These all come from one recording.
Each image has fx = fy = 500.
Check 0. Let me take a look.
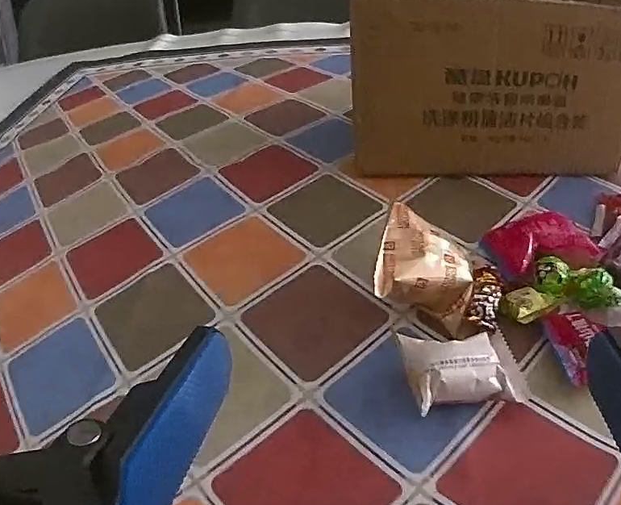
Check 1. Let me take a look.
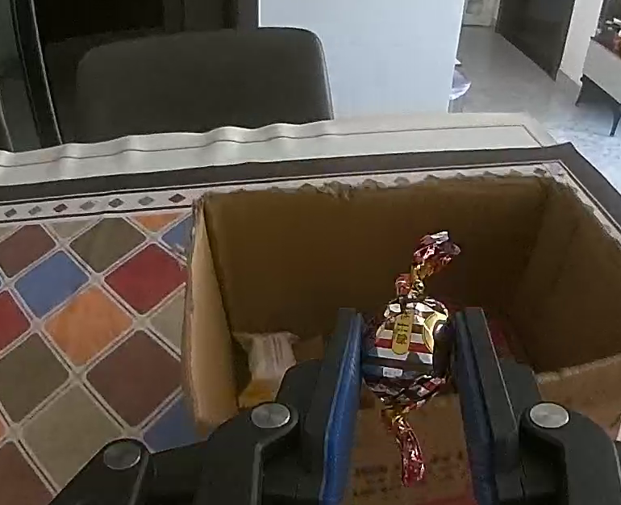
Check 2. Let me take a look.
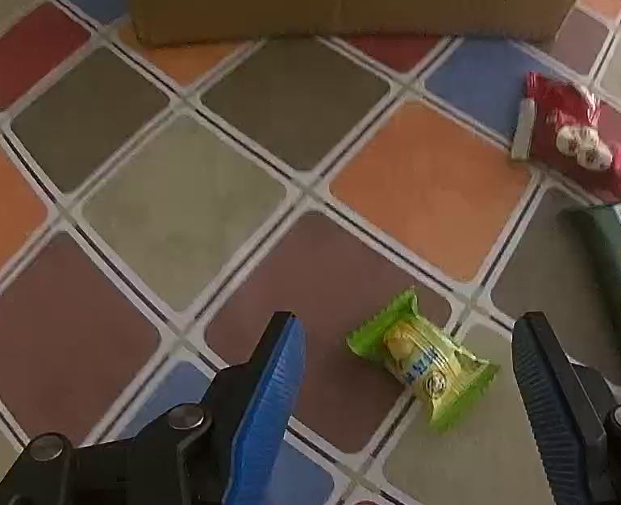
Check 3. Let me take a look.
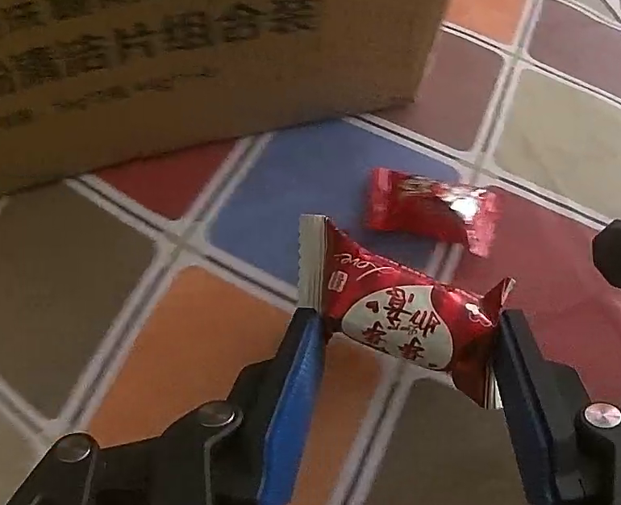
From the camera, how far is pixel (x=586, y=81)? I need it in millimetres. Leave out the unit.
196
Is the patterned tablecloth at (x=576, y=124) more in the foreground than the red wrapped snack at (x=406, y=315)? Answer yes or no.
no
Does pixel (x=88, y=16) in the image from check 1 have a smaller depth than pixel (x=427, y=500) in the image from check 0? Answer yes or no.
no
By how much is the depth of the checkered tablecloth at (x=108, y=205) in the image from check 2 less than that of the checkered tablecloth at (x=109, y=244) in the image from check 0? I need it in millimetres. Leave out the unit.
174
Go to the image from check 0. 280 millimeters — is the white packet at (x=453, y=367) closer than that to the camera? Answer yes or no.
yes
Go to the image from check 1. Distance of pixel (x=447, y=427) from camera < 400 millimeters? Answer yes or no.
yes
